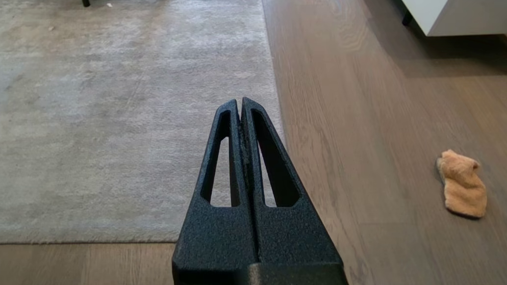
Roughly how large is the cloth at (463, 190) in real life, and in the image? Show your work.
Real size ≈ 15.5 cm
Opposite edges: (456, 152), (469, 216)
Size in pixels = √((469 − 456)² + (216 − 152)²) = 65 px
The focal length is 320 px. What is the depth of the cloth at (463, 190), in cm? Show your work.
Distance = focal length × real size / size in pixels = 320 × 15.5 / 65 = 76.3 cm
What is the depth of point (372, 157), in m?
0.850
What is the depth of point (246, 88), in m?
1.017
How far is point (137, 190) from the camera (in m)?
0.814
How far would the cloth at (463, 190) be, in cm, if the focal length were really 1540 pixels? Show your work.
Distance = focal length × real size / size in pixels = 1540 × 15.5 / 65 = 367.2 cm
